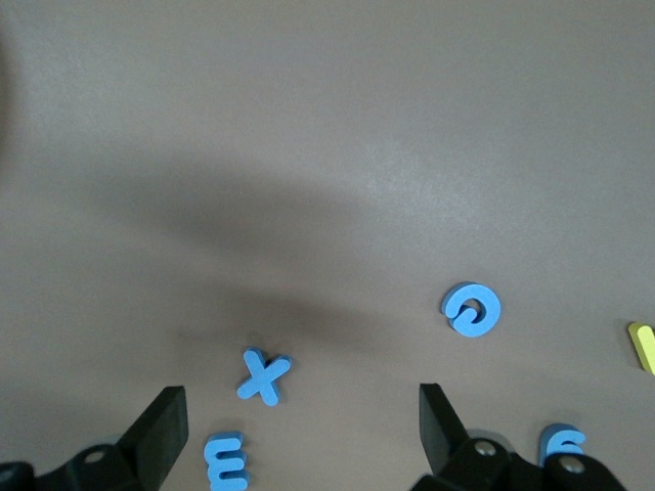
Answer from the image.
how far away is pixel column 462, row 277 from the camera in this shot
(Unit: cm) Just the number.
23.8

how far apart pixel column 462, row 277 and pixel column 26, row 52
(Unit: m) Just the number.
0.286

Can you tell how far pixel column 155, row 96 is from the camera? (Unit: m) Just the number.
0.228

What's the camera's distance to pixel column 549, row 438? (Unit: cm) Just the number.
24.4

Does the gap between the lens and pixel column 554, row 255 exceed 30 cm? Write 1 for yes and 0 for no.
0

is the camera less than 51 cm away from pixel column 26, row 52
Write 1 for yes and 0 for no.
1

